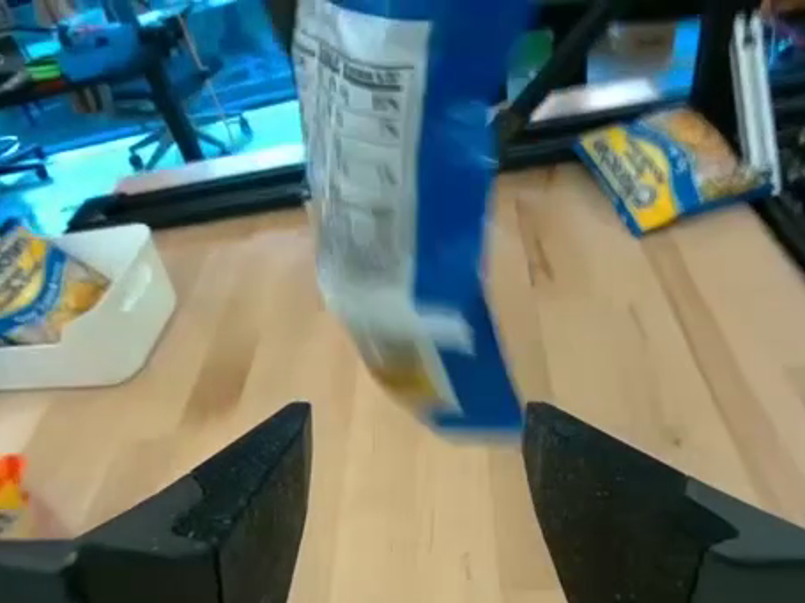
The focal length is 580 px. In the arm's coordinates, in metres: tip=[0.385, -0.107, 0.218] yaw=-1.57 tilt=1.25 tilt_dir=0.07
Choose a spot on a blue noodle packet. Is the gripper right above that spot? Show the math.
Blue noodle packet: pixel (402, 59)
Spot straight below the gripper: below the picture
Error right in the picture ≈ 0.009 m
Error up in the picture ≈ 0.026 m
Picture right, in the arm's axes = (cos(yaw), sin(yaw)) = (cos(-1.57), sin(-1.57)) = (0.001, -1.000)
Picture up, in the arm's axes = (-sin(yaw), cos(yaw)) = (1.000, 0.001)
Move = error right * picture right + error up * picture up = 0.009 * (0.001, -1.000) + 0.026 * (1.000, 0.001) = (0.026, -0.009) m
Goal = tip + move = (0.385, -0.107) + (0.026, -0.009) = (0.411, -0.116) m
Length of the move = sqrt(0.026^2 + (-0.009)^2) = 0.028 m
Lined up (within 0.02 m)? 0.028 >= 0.02, so no
